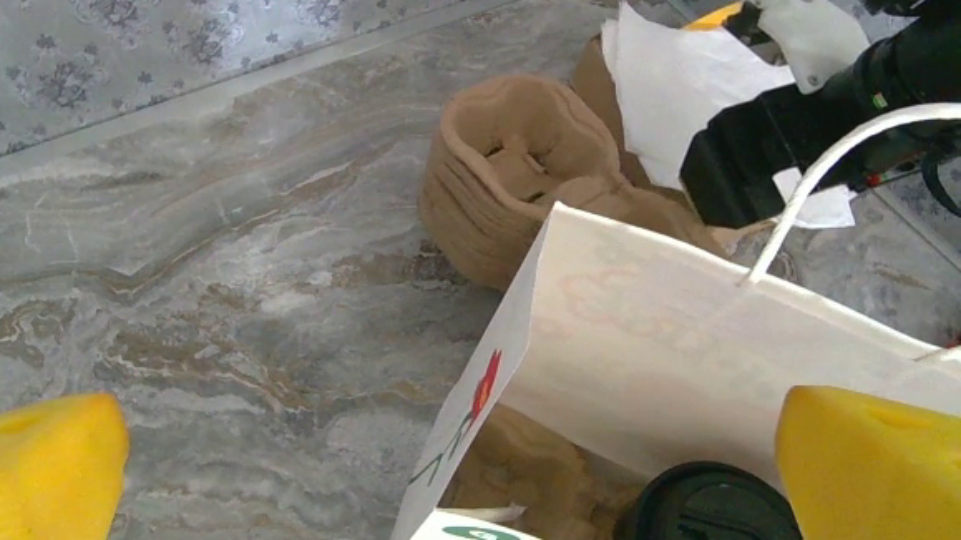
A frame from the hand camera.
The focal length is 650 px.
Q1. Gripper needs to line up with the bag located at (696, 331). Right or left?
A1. Right

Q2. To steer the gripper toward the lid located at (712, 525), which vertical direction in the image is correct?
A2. Down

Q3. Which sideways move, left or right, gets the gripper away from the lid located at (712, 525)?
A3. Left

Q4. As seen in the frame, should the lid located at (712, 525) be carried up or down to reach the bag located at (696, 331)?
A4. Up

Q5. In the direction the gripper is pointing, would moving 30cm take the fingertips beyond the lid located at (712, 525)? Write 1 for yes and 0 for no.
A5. 1

